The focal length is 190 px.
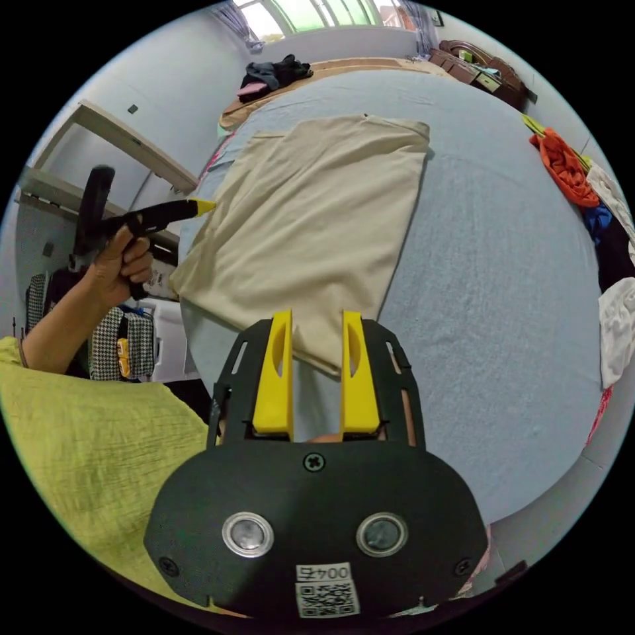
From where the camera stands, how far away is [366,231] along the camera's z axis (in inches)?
11.28

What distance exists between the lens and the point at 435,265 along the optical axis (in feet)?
0.886

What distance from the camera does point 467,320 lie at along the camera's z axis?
9.80 inches

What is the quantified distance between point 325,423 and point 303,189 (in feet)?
1.491

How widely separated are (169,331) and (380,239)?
5.582 ft

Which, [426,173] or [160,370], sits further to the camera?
[160,370]

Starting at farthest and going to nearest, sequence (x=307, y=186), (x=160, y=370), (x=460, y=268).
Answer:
(x=160, y=370) → (x=307, y=186) → (x=460, y=268)

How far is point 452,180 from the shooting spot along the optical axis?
26.3cm

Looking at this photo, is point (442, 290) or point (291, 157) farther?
point (291, 157)

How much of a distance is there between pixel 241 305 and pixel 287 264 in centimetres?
11.8

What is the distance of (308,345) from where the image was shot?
29.8 cm

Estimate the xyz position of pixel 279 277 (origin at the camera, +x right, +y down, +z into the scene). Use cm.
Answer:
(-7.1, -8.1, 32.1)

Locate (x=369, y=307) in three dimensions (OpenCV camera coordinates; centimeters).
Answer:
(7.7, -2.3, 28.0)

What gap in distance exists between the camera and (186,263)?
15.19 inches

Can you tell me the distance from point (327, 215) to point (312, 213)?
3.1 centimetres

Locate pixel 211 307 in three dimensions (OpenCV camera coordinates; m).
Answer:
(-0.232, -0.032, 0.358)

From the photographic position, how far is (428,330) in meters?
0.266

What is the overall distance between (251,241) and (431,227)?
351mm

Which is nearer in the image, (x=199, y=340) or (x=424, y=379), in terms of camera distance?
(x=424, y=379)

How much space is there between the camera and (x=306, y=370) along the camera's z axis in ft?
1.014

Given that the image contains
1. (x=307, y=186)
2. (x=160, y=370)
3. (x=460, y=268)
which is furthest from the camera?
(x=160, y=370)

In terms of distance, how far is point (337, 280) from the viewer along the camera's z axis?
0.295 meters

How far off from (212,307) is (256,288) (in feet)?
0.386
